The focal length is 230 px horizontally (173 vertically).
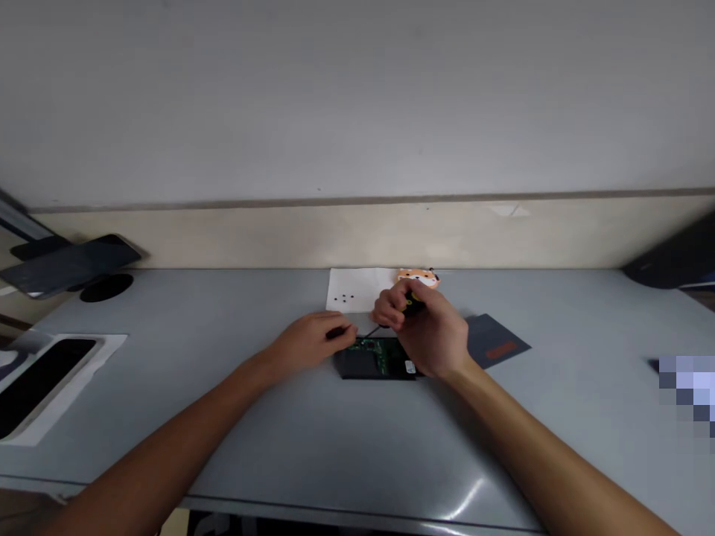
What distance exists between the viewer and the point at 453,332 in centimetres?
21.1

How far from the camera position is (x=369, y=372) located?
0.305m

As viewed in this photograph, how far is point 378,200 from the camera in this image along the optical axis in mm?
345

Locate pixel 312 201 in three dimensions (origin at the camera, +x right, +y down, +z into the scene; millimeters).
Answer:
(-68, -132, 340)

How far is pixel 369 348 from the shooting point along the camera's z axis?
0.331 m

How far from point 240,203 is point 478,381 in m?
0.396

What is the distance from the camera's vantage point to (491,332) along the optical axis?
341 millimetres

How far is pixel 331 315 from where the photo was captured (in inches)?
12.56

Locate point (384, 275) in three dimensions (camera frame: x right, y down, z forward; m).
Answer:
(0.049, 0.019, 0.445)

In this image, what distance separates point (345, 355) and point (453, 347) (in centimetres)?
14.8

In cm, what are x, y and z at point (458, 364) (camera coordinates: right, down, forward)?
(8.7, 11.2, 21.9)

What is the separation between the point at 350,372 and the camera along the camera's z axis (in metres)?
0.300

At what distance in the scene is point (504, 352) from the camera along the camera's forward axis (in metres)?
0.316

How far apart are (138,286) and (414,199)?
56.3 centimetres

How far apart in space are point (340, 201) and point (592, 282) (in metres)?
0.476

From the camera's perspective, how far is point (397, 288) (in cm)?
24.2
